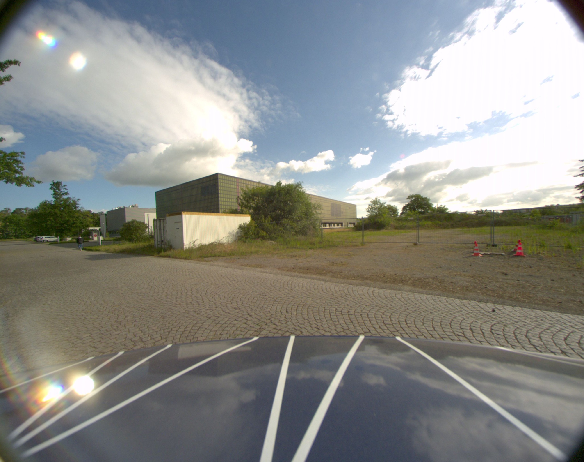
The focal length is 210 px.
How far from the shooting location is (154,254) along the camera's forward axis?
13727 mm

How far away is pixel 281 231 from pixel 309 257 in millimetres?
10634

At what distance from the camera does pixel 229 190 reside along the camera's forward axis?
33739 mm

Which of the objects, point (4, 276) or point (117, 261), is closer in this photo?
point (4, 276)

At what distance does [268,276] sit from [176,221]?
34.4 ft

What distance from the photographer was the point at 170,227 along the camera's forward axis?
14714 millimetres

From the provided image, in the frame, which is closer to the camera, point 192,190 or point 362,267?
point 362,267

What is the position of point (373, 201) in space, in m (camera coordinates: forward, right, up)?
(50.42, 19.85, 7.87)

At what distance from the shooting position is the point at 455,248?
39.1 feet

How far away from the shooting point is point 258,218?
2043 centimetres

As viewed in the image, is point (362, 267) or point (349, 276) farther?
point (362, 267)

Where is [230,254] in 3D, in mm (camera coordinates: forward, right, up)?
(12166, -3733, -1266)

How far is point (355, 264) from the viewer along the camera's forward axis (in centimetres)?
864

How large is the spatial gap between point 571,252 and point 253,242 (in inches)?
691

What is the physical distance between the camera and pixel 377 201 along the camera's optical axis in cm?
4993

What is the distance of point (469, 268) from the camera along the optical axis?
288 inches

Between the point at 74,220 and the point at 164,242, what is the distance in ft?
179

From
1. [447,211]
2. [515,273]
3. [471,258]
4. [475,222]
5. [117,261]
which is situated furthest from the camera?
[447,211]

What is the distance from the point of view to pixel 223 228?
16.2 m

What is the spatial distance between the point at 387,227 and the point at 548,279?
45.6m

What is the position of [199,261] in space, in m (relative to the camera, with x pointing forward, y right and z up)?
(10.74, -4.88, -1.49)

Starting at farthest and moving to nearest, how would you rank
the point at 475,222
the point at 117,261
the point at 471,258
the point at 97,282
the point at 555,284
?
the point at 475,222, the point at 117,261, the point at 471,258, the point at 97,282, the point at 555,284

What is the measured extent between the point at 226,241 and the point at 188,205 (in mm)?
26081
